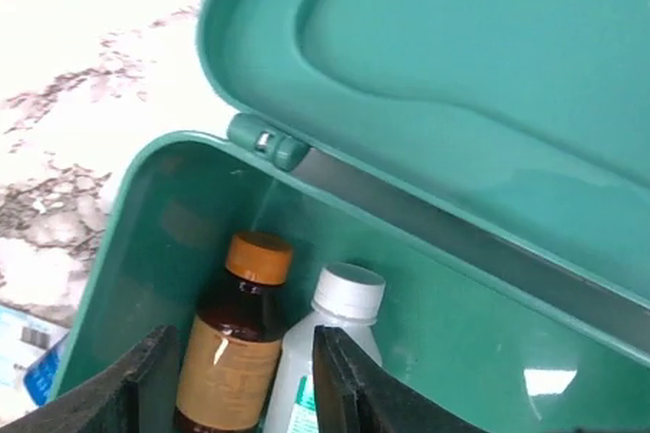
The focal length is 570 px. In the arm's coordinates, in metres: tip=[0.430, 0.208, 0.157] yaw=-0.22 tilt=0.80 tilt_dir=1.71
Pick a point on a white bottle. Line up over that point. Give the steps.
White bottle: pixel (349, 291)
Where the gripper would land: (330, 278)
Offset right in the picture ≈ 0.008 m
Offset up in the picture ≈ -0.005 m
Picture right, in the arm's axes = (cos(yaw), sin(yaw)) = (cos(-0.22), sin(-0.22)) = (0.976, -0.218)
Picture up, in the arm's axes = (-sin(yaw), cos(yaw)) = (0.218, 0.976)
Move = offset right × picture right + offset up × picture up = 0.008 × (0.976, -0.218) + (-0.005) × (0.218, 0.976) = (0.007, -0.007) m
New position = tip + move = (0.430, 0.208) + (0.007, -0.007) = (0.437, 0.201) m
Distance to move = √(0.007² + (-0.007)²) = 0.010 m
Lined up before moving (within 0.02 m)? 0.010 < 0.02, so yes
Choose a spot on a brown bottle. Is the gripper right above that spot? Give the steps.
Brown bottle: pixel (237, 327)
Where the gripper would land: (330, 278)
Offset right in the picture ≈ -0.041 m
Offset up in the picture ≈ -0.023 m
Picture right, in the arm's axes = (cos(yaw), sin(yaw)) = (cos(-0.22), sin(-0.22)) = (0.976, -0.218)
Picture up, in the arm's axes = (-sin(yaw), cos(yaw)) = (0.218, 0.976)
Move = offset right × picture right + offset up × picture up = -0.041 × (0.976, -0.218) + (-0.023) × (0.218, 0.976) = (-0.045, -0.014) m
New position = tip + move = (0.430, 0.208) + (-0.045, -0.014) = (0.385, 0.194) m
Distance to move = √((-0.045)² + (-0.014)²) = 0.047 m
Lined up (within 0.02 m)? 0.047 ≥ 0.02, so no
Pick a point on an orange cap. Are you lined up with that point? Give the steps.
Orange cap: pixel (260, 257)
Where the gripper would land: (330, 278)
Offset right in the picture ≈ -0.031 m
Offset up in the picture ≈ 0.007 m
Picture right, in the arm's axes = (cos(yaw), sin(yaw)) = (cos(-0.22), sin(-0.22)) = (0.976, -0.218)
Picture up, in the arm's axes = (-sin(yaw), cos(yaw)) = (0.218, 0.976)
Move = offset right × picture right + offset up × picture up = -0.031 × (0.976, -0.218) + 0.007 × (0.218, 0.976) = (-0.029, 0.014) m
New position = tip + move = (0.430, 0.208) + (-0.029, 0.014) = (0.401, 0.222) m
Distance to move = √((-0.029)² + 0.014²) = 0.032 m
Lined up (within 0.02 m)? 0.032 ≥ 0.02, so no
